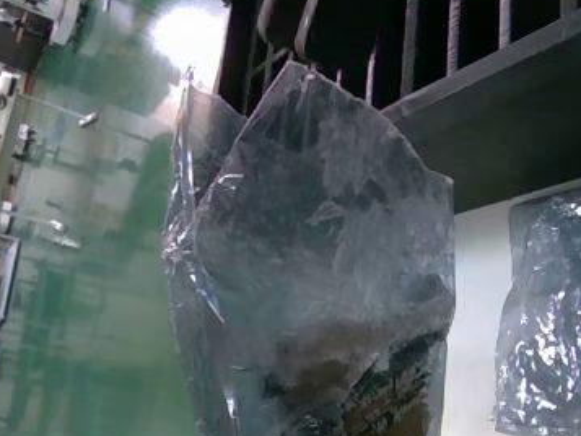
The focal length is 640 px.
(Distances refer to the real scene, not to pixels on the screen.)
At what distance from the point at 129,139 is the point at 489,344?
4.018 metres

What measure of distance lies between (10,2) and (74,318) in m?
3.376

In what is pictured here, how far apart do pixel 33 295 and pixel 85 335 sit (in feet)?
5.949

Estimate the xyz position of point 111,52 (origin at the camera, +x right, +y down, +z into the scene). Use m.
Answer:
(-1.471, -1.353, 5.227)

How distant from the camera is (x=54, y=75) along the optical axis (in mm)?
6947

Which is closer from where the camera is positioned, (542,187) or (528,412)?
(528,412)

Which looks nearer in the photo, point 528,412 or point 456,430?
point 528,412

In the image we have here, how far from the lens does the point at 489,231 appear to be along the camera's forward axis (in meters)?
0.522

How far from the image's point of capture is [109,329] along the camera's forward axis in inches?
141.86

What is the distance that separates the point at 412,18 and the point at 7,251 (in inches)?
255.41

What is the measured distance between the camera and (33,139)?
277.32 inches

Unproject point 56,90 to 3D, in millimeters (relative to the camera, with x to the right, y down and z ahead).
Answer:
(-2510, -1373, 6731)

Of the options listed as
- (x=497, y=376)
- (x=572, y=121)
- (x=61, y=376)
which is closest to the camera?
(x=572, y=121)

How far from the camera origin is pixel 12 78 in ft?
14.068

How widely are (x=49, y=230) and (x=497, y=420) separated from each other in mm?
5606

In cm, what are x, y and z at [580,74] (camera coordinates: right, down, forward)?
(15.0, -7.4, 35.8)

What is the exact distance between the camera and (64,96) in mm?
6279

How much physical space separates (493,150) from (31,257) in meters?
6.045

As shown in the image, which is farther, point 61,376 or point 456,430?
point 61,376

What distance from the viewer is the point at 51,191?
5839mm

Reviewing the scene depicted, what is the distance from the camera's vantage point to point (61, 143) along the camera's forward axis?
594.5cm

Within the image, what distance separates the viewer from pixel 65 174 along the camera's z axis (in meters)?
5.509

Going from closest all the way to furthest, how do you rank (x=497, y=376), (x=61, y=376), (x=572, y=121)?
1. (x=572, y=121)
2. (x=497, y=376)
3. (x=61, y=376)
